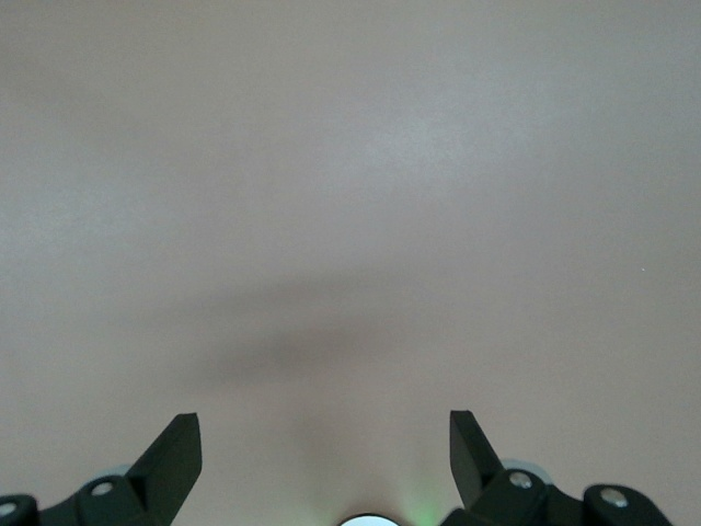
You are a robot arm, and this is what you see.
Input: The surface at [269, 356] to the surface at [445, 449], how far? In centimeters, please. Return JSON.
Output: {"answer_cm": 32.3}
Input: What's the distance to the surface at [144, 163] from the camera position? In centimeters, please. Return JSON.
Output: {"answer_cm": 64.5}
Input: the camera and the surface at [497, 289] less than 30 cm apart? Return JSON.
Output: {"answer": false}
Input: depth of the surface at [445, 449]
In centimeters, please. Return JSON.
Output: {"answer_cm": 68.7}
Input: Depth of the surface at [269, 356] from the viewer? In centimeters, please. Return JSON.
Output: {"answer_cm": 68.0}
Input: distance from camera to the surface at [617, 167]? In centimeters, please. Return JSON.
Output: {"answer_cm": 61.0}
